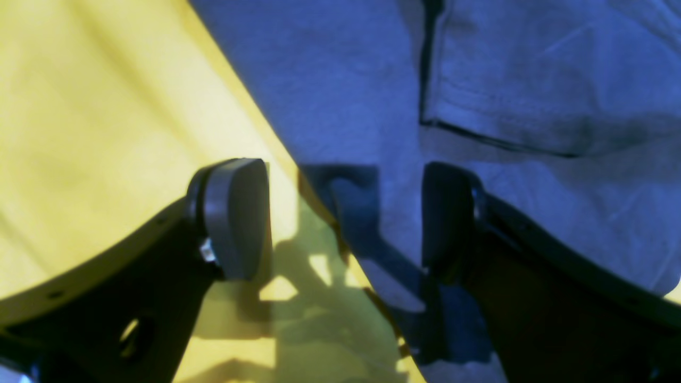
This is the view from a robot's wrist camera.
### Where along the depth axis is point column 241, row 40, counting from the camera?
~11.7 cm

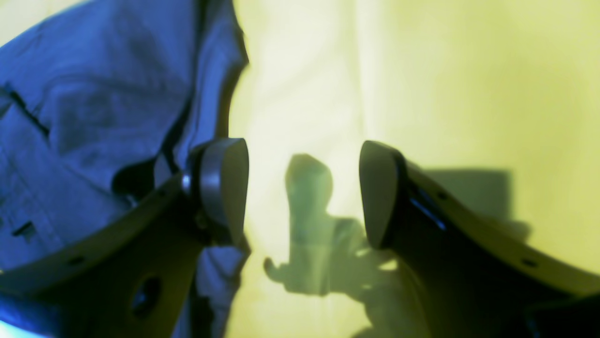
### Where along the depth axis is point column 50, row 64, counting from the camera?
~20.7 cm

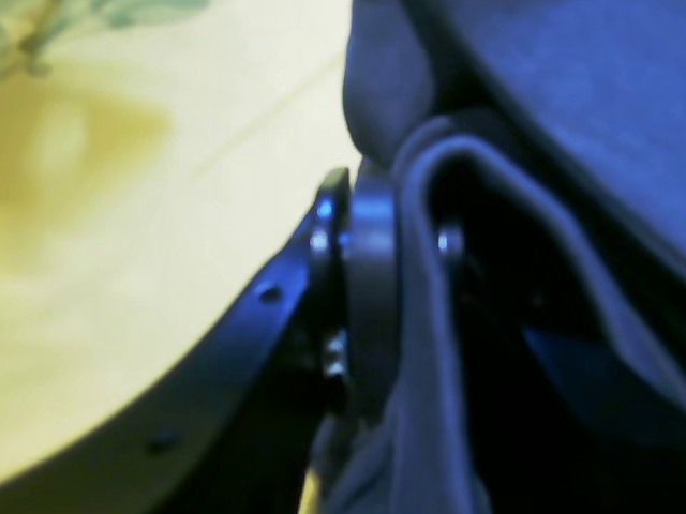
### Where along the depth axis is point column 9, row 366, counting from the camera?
~28.0 cm

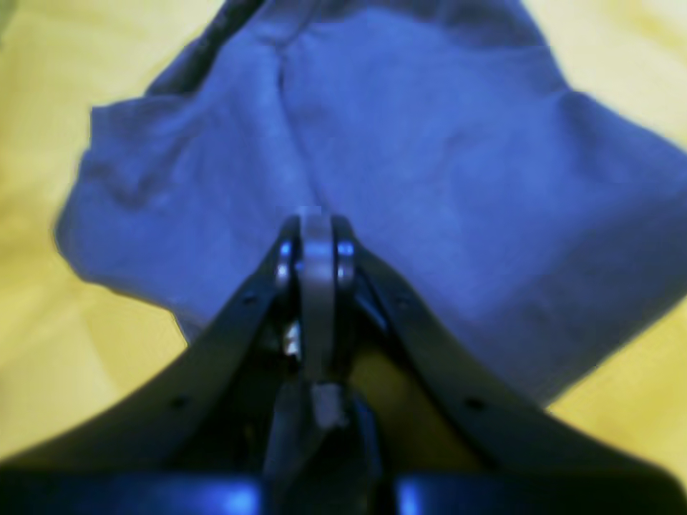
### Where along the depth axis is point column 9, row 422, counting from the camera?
~19.1 cm

